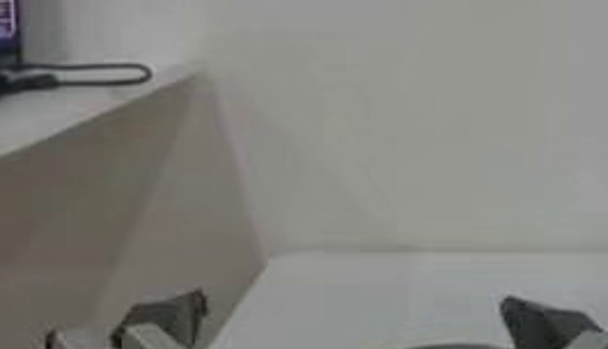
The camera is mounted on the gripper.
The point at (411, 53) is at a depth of 70.4 cm.
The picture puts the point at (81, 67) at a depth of 66.7 cm.
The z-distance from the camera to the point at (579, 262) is 67.1 cm.
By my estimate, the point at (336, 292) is 67.7 cm from the camera.
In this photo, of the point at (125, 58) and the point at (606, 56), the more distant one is the point at (125, 58).
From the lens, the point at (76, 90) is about 59.2 cm away.
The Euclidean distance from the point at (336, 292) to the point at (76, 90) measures 28.0 cm.
